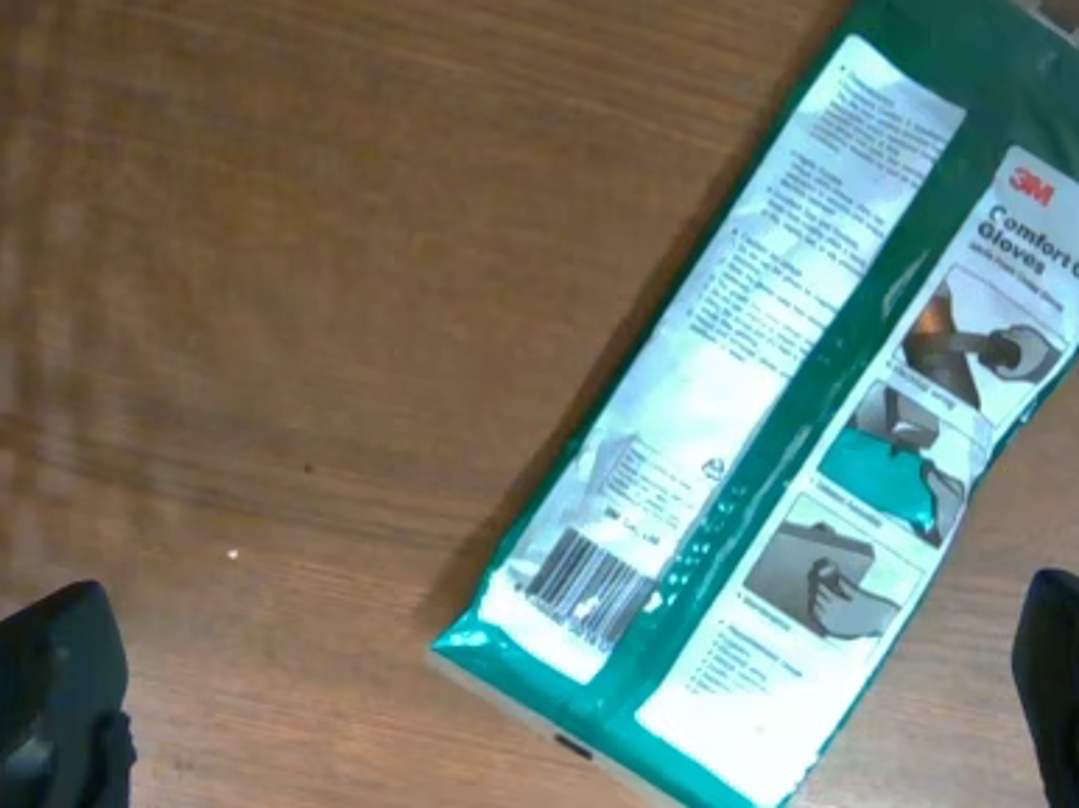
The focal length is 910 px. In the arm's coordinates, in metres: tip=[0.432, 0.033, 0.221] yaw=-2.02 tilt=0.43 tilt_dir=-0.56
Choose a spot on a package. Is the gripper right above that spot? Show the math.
Package: at (979, 174)
Spot straight below the gripper: (540, 378)
Gap right in the picture ≈ 0.155 m
Gap up in the picture ≈ 0.075 m
Picture right, in the arm's axes = (cos(yaw), sin(yaw)) = (cos(-2.02), sin(-2.02)) = (-0.434, -0.901)
Picture up, in the arm's axes = (-sin(yaw), cos(yaw)) = (0.901, -0.434)
Move = gap right × picture right + gap up × picture up = 0.155 × (-0.434, -0.901) + 0.075 × (0.901, -0.434) = (0.000, -0.172) m
New position = tip + move = (0.432, 0.033) + (0.000, -0.172) = (0.432, -0.139) m
Distance to move = √(0.000² + (-0.172)²) = 0.172 m
Lined up (within 0.02 m)? 0.172 ≥ 0.02, so no
